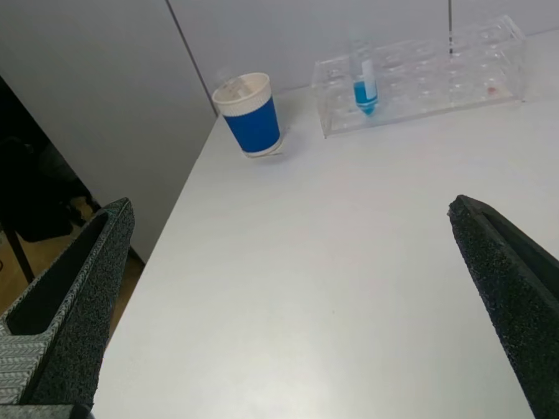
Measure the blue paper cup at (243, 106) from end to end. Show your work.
Physical size ≈ 11.5 cm
Edge pixels: (238, 76), (254, 157)
Size in the image = √((254 − 238)² + (157 − 76)²) = 83 px
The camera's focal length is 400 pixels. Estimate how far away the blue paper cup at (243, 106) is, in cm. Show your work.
Distance from the camera = focal length × physical size / size in the image = 400 × 11.5 / 83 = 55.4 cm
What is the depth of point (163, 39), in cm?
68.6
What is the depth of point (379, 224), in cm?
39.6
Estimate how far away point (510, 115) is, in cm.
45.3
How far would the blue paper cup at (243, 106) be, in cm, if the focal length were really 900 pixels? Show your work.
Distance from the camera = focal length × physical size / size in the image = 900 × 11.5 / 83 = 124.7 cm
